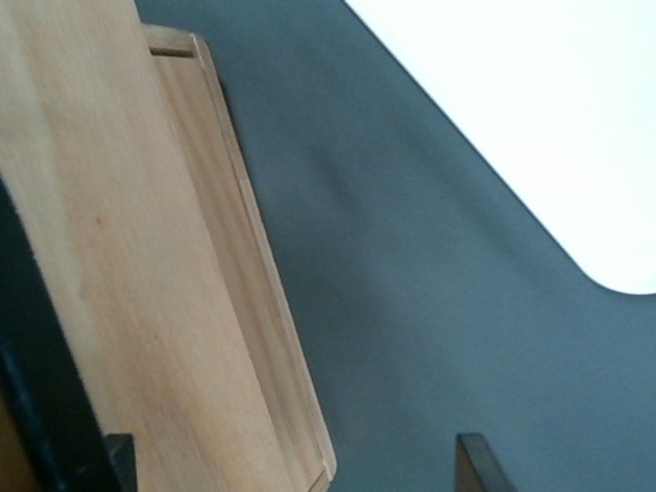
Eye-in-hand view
Prompt: What's the range from the camera to point column 68, row 59? No need to be exact. Write numbers in words.
Response: Seven inches.

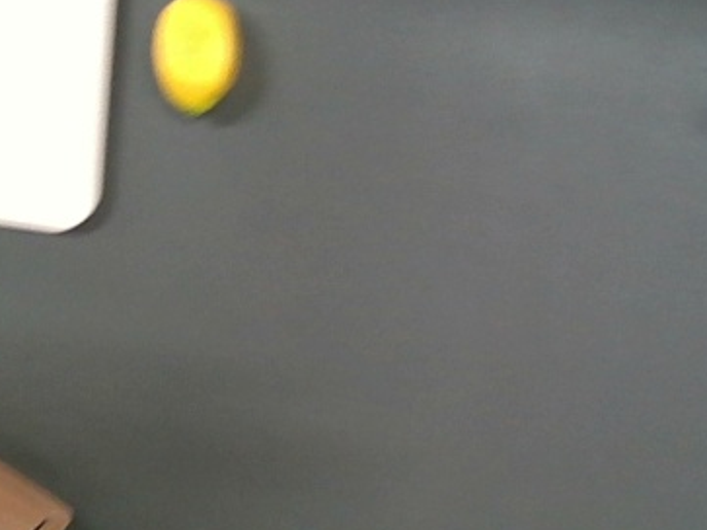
Prompt: What's the range from the camera to point column 92, row 2? No need to be exact. Write numbers in words.
Response: Twenty-three inches.

